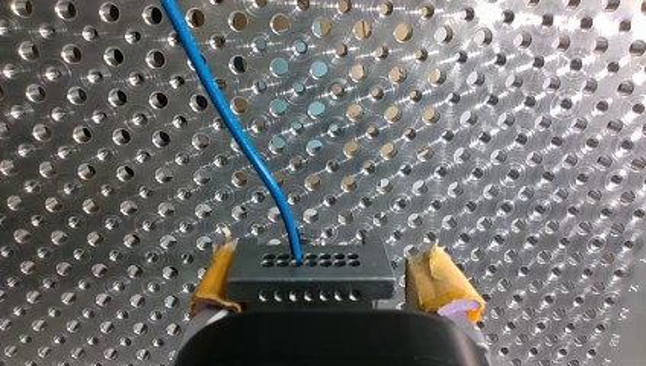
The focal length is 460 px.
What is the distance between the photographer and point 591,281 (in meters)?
0.286

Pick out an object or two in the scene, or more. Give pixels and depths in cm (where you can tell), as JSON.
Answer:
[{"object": "black connector", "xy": [310, 278]}, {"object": "perforated table", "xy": [494, 153], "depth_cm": 25.3}, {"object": "blue cable", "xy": [252, 153]}]

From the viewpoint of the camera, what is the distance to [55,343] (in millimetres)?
288

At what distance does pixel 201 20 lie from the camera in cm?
22.6

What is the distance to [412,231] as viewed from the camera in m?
0.268

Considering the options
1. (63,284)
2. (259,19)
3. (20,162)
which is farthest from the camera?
(63,284)

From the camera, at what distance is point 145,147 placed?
0.244 metres

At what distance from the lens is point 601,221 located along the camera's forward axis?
0.271 m

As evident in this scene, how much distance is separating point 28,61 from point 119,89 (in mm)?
44

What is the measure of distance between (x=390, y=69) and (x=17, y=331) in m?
0.273

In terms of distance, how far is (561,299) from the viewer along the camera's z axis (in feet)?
0.951

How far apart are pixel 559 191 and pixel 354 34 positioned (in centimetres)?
14.8

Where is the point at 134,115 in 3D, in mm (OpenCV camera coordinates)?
(-98, -42, 238)

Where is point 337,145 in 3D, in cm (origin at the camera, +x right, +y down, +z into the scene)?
(0.7, -2.7, 24.8)

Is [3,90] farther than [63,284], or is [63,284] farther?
[63,284]

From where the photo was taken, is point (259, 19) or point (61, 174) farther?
point (61, 174)

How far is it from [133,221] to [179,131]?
2.38 inches

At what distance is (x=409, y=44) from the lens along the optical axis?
0.755 feet
